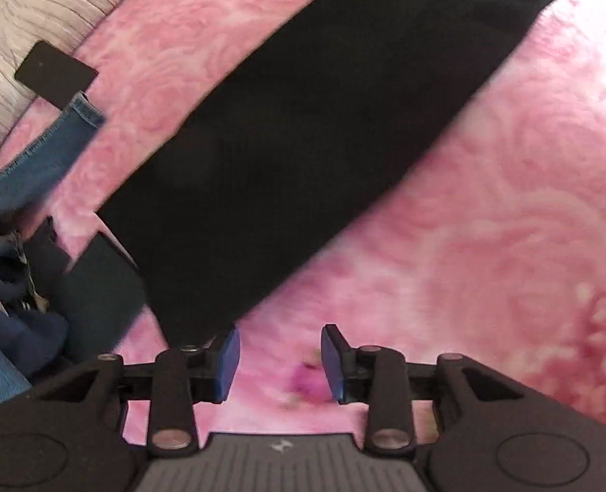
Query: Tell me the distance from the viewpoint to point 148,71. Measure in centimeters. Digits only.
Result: 41.1
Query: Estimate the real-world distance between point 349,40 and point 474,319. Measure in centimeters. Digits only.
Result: 26.8
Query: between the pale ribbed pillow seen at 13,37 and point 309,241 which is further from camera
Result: pale ribbed pillow seen at 13,37
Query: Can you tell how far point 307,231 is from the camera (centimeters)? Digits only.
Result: 27.1
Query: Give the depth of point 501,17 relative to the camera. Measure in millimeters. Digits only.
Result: 277
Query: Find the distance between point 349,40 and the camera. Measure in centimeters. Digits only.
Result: 31.7
